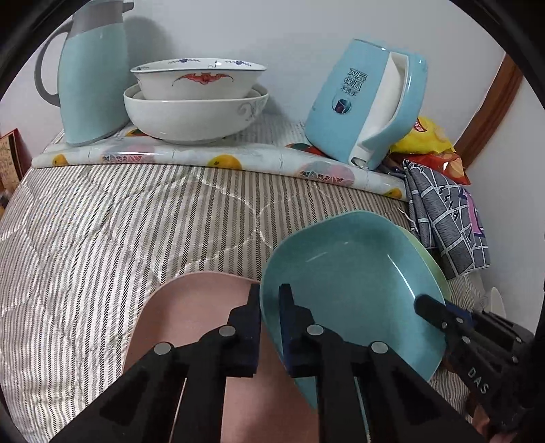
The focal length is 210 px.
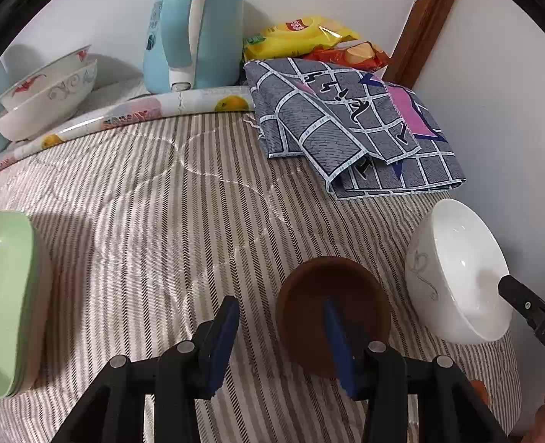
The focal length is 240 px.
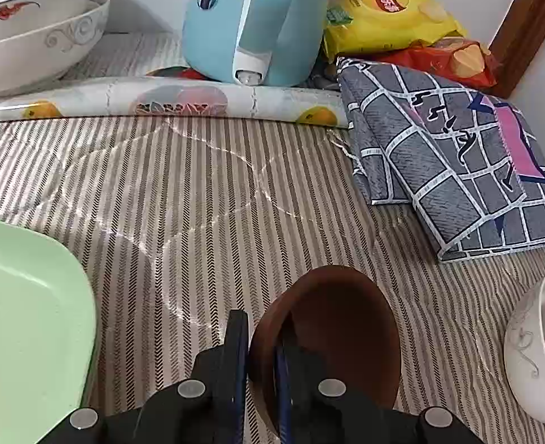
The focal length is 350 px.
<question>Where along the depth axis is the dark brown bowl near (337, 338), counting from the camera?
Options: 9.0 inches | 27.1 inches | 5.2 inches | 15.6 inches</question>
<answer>5.2 inches</answer>
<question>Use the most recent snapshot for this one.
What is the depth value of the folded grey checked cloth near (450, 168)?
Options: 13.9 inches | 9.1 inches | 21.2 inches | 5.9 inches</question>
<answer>9.1 inches</answer>
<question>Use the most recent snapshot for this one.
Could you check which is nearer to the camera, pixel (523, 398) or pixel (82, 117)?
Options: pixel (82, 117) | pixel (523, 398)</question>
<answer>pixel (523, 398)</answer>
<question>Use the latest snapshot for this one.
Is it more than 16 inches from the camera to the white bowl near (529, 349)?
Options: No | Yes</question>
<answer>No</answer>
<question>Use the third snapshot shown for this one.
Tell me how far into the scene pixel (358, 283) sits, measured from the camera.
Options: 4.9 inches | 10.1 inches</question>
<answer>4.9 inches</answer>
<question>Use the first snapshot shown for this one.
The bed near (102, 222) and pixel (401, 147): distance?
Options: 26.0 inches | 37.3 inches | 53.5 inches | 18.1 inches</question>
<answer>18.1 inches</answer>
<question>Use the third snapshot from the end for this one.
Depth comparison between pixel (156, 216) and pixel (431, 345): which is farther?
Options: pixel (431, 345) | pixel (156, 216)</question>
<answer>pixel (156, 216)</answer>
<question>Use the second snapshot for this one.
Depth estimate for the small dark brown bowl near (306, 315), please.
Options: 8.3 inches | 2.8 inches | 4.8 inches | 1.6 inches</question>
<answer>4.8 inches</answer>
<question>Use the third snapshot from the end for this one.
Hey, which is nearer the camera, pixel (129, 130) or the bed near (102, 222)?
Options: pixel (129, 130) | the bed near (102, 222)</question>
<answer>the bed near (102, 222)</answer>
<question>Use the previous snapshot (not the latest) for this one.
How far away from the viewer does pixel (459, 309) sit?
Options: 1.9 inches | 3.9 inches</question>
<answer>3.9 inches</answer>
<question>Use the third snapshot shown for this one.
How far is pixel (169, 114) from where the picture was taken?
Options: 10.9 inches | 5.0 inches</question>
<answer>10.9 inches</answer>
